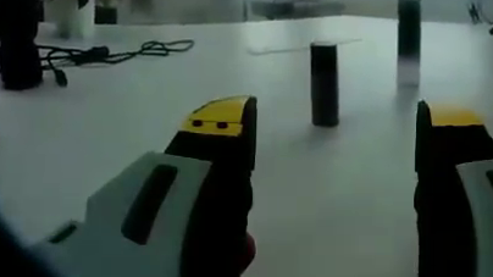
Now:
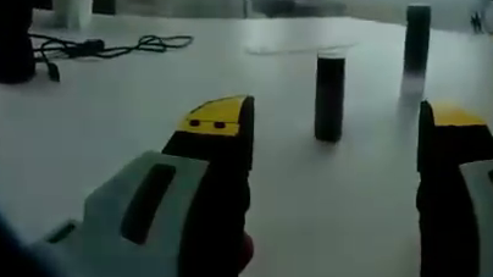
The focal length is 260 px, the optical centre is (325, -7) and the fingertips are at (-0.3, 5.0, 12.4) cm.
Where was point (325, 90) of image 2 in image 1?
[319, 78]
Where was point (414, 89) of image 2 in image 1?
[409, 79]
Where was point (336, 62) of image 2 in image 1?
[328, 50]
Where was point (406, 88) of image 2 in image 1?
[402, 79]
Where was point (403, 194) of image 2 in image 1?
[401, 187]
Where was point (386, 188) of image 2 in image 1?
[384, 180]
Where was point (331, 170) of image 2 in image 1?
[329, 162]
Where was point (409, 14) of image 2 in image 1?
[399, 3]
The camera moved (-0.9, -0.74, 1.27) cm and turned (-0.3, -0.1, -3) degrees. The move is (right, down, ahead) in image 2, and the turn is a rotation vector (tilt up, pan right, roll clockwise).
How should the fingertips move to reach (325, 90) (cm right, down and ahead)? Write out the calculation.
In image 1: (319, 78)
Lens distortion: too large to triangulate
Depth ~ 21.1 cm
Right of the camera ~ 0.0 cm
Down from the camera ~ 8.3 cm
Offset = (right, down, depth) - fingertips = (0.0, 8.3, 21.1) - (-0.3, 5.0, 12.4) = (0.3, 3.3, 8.7) cm
Between the fingers? no
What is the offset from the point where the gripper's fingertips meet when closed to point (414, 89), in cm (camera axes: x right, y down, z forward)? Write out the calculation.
In image 1: (409, 79)
Lens distortion: too large to triangulate
Depth ~ 30.7 cm
Right of the camera ~ 11.5 cm
Down from the camera ~ 12.6 cm
Offset = (right, down, depth) - fingertips = (11.5, 12.6, 30.7) - (-0.3, 5.0, 12.4) = (11.8, 7.6, 18.3) cm
Between the fingers? no
